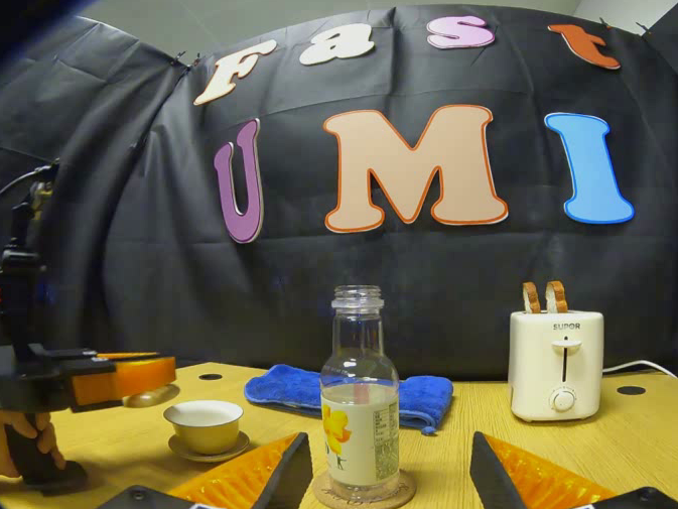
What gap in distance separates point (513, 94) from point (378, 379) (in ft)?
2.572

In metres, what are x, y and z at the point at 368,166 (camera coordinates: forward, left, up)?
(0.711, -0.060, 0.229)

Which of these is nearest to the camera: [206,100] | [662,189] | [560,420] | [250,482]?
[250,482]

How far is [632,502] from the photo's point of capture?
1.32 inches

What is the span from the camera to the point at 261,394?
1.679 feet

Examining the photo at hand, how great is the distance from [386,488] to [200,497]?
0.222 meters

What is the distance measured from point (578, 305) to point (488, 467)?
59.3 centimetres

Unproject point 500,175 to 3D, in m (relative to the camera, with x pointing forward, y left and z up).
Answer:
(0.605, -0.330, 0.202)

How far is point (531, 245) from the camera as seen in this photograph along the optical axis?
1.854ft

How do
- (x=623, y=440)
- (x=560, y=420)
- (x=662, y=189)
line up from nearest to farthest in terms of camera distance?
(x=623, y=440) < (x=560, y=420) < (x=662, y=189)

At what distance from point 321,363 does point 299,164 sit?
550 millimetres

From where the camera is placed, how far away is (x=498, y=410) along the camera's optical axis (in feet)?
1.370

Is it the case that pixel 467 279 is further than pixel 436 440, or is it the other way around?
pixel 467 279

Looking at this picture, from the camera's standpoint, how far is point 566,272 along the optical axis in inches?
20.86

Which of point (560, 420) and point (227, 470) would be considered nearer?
point (227, 470)

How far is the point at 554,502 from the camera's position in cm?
5.6

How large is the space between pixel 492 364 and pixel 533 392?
246 millimetres

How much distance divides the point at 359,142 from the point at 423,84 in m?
0.252

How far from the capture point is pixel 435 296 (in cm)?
63.2

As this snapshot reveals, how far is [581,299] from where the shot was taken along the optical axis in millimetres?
510

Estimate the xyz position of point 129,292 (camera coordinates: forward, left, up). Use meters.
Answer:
(0.989, 0.774, -0.117)

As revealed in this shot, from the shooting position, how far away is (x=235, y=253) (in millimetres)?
843

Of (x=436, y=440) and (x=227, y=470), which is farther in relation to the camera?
(x=436, y=440)
